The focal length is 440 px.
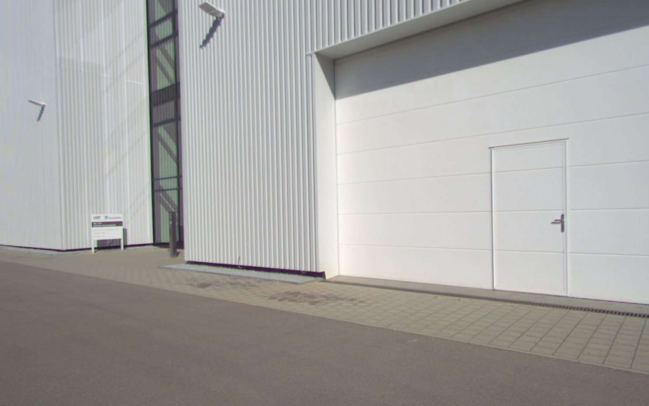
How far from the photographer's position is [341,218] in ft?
29.7

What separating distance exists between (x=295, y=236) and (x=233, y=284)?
60.7 inches

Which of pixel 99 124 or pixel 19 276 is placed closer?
pixel 19 276

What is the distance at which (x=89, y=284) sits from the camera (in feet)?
30.6

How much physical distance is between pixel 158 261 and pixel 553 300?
37.5ft

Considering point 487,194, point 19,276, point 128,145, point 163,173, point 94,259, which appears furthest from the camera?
point 163,173

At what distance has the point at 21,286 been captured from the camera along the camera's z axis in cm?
931

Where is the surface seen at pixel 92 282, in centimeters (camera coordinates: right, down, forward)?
(-515, 172, 944)

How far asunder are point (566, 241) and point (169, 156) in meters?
18.1

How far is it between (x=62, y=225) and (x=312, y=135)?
518 inches

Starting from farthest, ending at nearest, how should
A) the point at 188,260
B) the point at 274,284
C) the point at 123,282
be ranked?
1. the point at 188,260
2. the point at 123,282
3. the point at 274,284

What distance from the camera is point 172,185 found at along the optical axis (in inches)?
815

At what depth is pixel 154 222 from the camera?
1971 centimetres

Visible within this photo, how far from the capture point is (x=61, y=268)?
12467mm

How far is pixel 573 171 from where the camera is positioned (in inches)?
253

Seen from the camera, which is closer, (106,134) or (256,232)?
(256,232)

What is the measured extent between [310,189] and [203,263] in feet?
13.0

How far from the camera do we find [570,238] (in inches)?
253

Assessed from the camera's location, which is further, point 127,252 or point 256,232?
point 127,252

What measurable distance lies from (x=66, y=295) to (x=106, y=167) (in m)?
11.4

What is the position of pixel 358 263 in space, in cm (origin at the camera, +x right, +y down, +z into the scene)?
(68, 117, 876)

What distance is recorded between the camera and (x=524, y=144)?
22.5 ft

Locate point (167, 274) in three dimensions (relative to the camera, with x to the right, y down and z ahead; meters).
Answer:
(-3.78, 1.65, 10.28)
